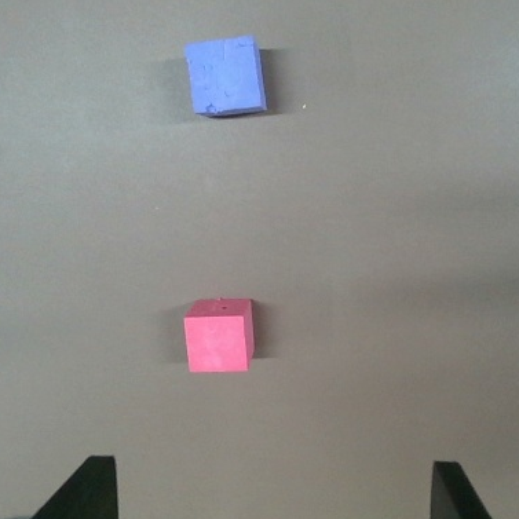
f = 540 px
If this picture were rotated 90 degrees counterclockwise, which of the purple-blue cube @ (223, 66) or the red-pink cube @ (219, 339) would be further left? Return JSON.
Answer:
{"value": "the purple-blue cube"}
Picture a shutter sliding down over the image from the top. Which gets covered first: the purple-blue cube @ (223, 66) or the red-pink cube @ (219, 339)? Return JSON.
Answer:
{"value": "the purple-blue cube"}
